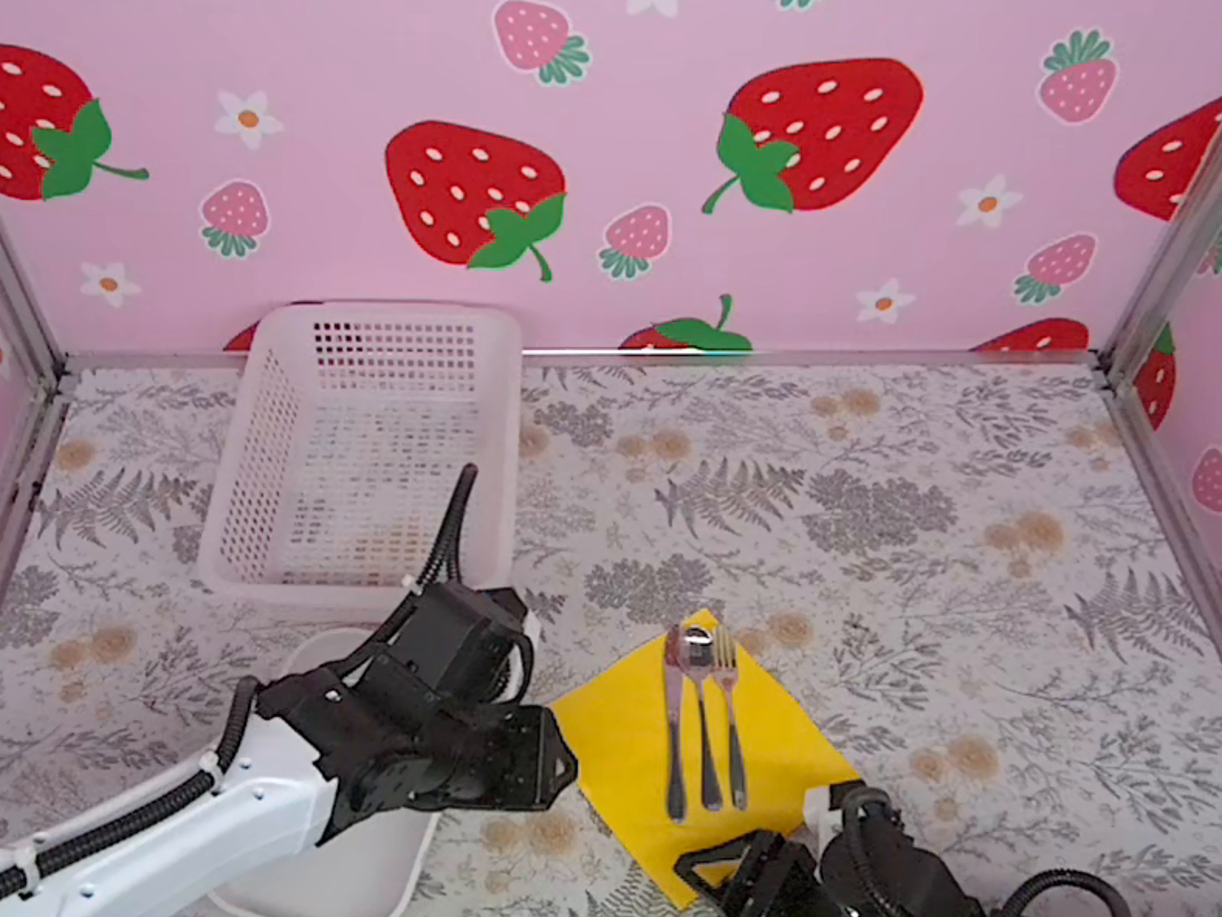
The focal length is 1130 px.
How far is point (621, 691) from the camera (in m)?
0.992
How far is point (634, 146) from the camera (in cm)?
108.6
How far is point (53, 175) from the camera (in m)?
1.098
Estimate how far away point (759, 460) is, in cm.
116.0
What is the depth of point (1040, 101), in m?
1.050
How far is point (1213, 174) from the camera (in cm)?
108.5
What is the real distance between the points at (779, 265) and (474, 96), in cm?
37.3
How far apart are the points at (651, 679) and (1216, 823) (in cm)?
46.6
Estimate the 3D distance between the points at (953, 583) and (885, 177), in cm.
40.0
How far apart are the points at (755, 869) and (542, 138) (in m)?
0.675
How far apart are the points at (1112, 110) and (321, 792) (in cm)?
95.0
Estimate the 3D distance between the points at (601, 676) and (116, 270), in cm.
65.8
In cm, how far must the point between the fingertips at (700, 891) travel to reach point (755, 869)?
9.5
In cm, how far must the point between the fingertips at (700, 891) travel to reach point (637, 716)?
16.8
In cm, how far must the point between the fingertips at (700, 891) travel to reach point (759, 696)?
19.8
